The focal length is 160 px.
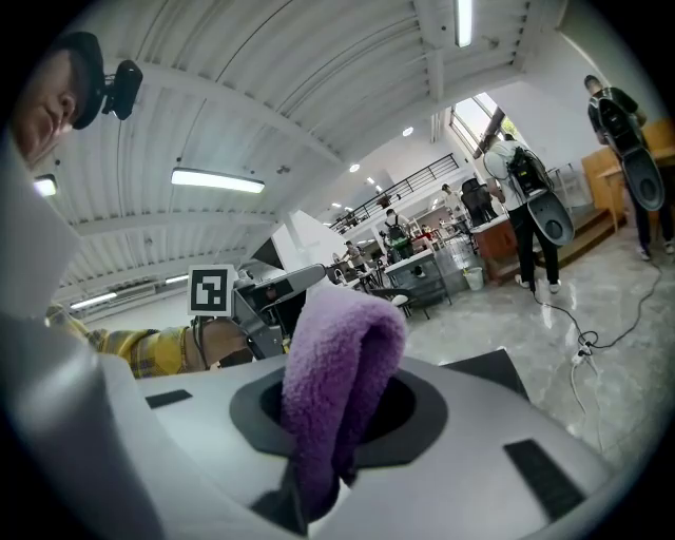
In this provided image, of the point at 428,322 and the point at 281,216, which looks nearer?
the point at 428,322

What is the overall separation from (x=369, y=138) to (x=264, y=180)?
1884 millimetres

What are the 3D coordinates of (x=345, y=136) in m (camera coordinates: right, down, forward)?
(0.076, -2.126, 2.088)

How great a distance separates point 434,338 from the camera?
146.2 cm

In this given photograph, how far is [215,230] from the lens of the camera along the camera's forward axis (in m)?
2.814

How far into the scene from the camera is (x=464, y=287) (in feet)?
6.574

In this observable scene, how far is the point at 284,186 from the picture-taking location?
269.5 centimetres

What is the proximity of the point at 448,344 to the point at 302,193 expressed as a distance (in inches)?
131.34

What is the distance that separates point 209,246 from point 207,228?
2.712ft

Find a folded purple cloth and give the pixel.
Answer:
(340, 353)

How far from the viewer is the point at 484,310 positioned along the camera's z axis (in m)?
1.345

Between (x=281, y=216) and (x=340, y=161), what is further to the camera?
(x=281, y=216)

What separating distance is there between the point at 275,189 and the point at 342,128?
1575mm

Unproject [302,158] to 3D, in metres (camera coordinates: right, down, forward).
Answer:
(-0.620, -1.806, 2.226)

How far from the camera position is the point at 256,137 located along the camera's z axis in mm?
1485

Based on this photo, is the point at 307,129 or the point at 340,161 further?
the point at 340,161

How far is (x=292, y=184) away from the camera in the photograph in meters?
2.769

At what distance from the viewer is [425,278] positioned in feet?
7.462
